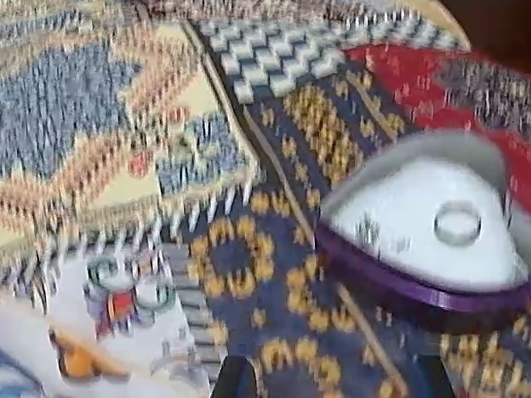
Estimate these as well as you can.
(1) Horizontally in the photo, is the path from the purple heart-shaped jewelry box @ column 435, row 304 to the patchwork bed cover @ column 47, row 181 to the right or to the left?
Solution: Left.
(2) For moving the patchwork bed cover @ column 47, row 181 to the purple heart-shaped jewelry box @ column 435, row 304, state the direction in the image: up or down.
Solution: Down.
(3) Is the 50mm opening of the gripper too small for the purple heart-shaped jewelry box @ column 435, row 304? Write 1 for yes and 0 for no.
Solution: 1
